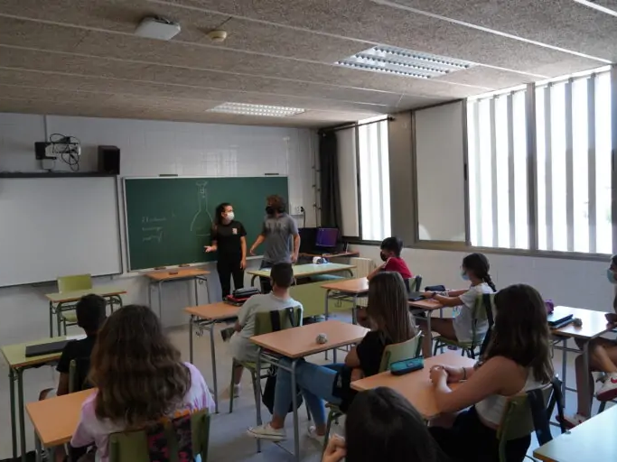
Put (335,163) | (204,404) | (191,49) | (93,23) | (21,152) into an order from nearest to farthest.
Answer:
(204,404) < (93,23) < (191,49) < (21,152) < (335,163)

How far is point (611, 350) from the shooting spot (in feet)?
10.5

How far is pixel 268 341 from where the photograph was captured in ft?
10.1

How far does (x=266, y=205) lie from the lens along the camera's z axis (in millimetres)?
7132

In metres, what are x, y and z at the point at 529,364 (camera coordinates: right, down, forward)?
(0.89, 0.54, 2.05)

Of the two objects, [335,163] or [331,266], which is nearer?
[331,266]

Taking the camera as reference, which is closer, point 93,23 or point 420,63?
point 93,23

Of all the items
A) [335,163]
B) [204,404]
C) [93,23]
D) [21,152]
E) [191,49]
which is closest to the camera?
[204,404]

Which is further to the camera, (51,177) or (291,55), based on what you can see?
(51,177)

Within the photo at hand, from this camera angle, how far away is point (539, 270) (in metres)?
5.36

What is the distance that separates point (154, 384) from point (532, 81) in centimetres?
494

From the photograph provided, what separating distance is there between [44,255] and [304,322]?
3181mm

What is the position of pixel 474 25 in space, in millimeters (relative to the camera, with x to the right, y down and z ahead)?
(1105, -1367, 3367)

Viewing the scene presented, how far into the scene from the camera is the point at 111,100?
17.5ft

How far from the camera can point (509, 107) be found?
5600 mm

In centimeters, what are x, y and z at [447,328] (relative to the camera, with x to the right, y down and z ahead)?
(116, 82, 421)

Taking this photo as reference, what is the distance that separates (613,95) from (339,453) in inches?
186

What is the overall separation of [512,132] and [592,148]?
900mm

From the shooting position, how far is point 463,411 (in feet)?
7.68

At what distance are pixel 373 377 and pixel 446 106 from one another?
4620 millimetres

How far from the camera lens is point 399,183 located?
6.89 m

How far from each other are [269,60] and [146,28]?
1.22 meters

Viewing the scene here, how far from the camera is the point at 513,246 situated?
5.67 meters
